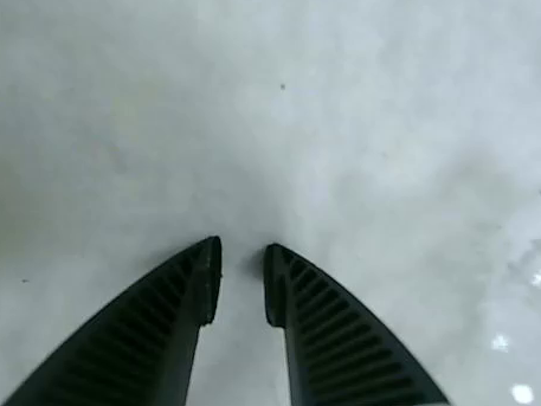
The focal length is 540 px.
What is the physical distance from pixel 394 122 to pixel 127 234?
0.222 ft

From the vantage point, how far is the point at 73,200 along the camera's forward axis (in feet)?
0.409

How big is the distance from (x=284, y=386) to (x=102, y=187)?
2.84 inches

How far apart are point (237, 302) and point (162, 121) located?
4.9 centimetres

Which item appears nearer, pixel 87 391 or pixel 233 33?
pixel 87 391

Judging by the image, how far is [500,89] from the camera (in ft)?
0.393

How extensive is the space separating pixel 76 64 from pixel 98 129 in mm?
15

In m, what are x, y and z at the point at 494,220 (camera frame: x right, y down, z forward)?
(0.053, 0.004, 0.131)

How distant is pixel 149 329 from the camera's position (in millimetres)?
97

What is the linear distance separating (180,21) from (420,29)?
0.166 ft

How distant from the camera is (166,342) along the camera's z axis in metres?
0.096

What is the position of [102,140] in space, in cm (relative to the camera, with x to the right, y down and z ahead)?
(-3.8, -1.4, 12.0)

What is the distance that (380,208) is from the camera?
129mm

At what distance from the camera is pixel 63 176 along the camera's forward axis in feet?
0.401

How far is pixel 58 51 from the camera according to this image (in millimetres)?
112

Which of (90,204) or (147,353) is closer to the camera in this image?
(147,353)

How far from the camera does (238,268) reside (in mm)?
133

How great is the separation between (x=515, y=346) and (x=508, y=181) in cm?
4.6

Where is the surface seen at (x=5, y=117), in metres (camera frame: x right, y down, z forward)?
(-0.059, -0.019, 0.117)

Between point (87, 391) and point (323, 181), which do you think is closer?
point (87, 391)

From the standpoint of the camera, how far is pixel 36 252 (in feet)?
0.423
